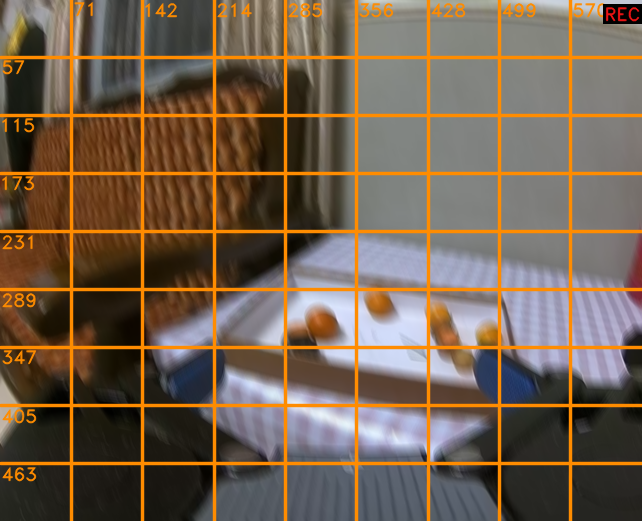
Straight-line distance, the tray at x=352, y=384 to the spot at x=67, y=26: 2.06m.
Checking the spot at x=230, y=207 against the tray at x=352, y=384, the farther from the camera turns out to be the spot at x=230, y=207.
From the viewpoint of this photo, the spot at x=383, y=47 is 0.76m away.
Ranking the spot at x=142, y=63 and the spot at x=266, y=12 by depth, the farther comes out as the spot at x=142, y=63.
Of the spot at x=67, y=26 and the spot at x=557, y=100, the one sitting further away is the spot at x=67, y=26.
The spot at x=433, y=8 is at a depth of 0.67m.
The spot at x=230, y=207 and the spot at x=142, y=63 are 1.02m apart.
